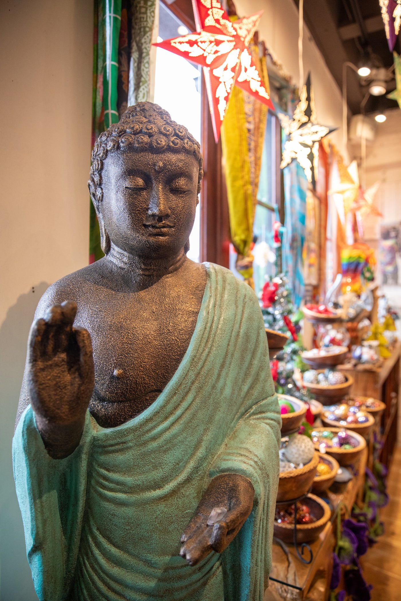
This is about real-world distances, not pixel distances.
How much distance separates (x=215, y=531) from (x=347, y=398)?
2.41 meters

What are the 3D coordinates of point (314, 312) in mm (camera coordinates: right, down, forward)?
(806, 86, 2639)

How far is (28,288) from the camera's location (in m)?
1.15

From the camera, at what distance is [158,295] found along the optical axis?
33.3 inches

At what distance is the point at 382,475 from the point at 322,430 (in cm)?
104

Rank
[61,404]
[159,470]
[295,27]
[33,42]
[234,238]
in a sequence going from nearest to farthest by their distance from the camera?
[61,404], [159,470], [33,42], [234,238], [295,27]

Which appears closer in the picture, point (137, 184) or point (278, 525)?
point (137, 184)

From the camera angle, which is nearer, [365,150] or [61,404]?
[61,404]

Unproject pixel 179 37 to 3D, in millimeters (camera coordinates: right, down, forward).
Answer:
(-67, -831, 1182)

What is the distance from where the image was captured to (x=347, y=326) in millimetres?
3525

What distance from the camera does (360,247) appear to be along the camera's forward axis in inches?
180

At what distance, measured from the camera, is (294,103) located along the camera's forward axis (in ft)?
10.0

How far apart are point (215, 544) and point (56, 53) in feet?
4.76

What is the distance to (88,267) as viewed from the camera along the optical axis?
91 cm

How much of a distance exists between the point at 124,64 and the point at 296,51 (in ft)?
8.89

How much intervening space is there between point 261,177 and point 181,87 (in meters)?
1.30

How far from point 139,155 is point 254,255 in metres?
1.69

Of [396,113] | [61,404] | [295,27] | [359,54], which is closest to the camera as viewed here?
[61,404]

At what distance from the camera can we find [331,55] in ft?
14.2

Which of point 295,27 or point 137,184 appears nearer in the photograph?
point 137,184

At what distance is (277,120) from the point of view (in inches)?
123

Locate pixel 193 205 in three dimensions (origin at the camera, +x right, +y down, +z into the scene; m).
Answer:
(-0.02, -0.22, 0.86)

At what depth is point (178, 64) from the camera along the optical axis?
2.00 m
